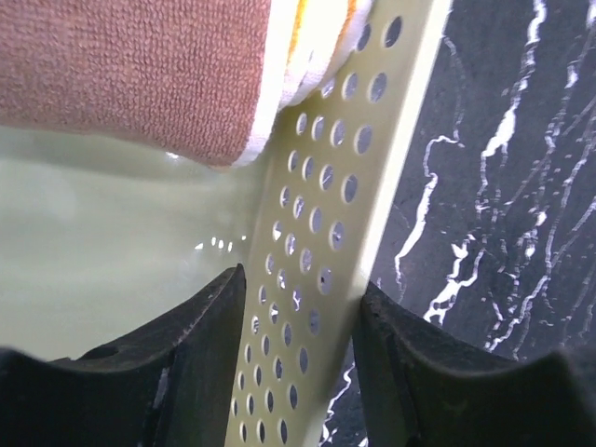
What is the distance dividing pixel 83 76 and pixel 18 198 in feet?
0.273

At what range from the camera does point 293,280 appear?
14.6 cm

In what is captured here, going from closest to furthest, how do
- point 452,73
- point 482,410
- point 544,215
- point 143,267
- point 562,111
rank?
point 482,410, point 143,267, point 452,73, point 562,111, point 544,215

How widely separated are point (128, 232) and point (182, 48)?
96 millimetres

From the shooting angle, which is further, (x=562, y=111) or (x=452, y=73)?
(x=562, y=111)

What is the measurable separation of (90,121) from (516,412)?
0.114 m

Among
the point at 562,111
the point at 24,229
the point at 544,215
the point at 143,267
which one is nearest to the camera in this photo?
the point at 24,229

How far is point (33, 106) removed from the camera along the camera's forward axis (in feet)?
0.334

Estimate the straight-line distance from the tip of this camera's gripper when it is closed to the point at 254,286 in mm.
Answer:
36

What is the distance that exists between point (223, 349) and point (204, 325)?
20mm

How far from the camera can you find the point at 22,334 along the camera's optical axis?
17.0 cm

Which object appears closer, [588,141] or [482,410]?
[482,410]

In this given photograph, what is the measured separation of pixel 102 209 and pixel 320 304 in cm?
10.0

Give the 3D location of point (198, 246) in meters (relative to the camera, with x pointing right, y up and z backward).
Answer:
(-0.045, -0.010, -0.183)

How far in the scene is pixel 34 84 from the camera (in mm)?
97

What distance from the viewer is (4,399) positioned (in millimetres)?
35

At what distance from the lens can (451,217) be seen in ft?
0.742

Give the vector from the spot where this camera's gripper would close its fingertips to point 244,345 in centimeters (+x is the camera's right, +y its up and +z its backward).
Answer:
(-2.3, -3.4, -3.0)

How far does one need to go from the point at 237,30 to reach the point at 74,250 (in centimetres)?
11.8

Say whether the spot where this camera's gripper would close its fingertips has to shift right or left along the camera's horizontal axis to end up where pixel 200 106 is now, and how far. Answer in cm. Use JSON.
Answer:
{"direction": "left", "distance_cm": 2.5}

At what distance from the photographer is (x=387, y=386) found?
3.10 inches

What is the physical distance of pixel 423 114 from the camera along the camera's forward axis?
20.0 cm

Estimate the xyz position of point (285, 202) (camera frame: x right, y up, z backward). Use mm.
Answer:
(-5, 8, -161)

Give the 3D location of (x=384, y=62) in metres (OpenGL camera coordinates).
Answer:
(0.024, 0.044, -0.110)

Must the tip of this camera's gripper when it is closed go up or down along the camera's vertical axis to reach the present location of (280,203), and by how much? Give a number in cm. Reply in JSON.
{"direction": "up", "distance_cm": 2.8}

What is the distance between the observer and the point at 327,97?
13.7cm

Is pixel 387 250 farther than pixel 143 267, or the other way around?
pixel 387 250
